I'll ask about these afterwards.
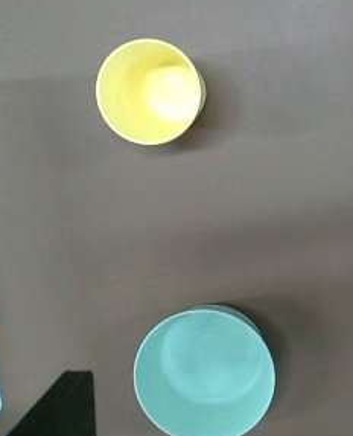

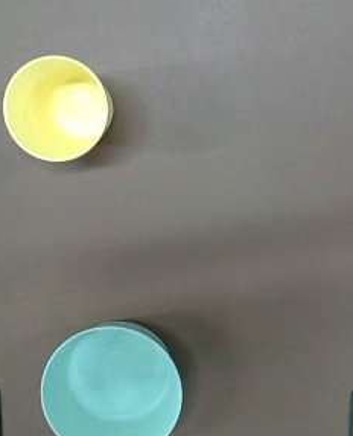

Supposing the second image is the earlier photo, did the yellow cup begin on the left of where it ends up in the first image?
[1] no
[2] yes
2
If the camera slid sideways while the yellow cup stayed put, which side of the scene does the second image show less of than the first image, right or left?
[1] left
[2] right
1
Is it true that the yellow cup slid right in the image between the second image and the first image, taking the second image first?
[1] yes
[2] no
1
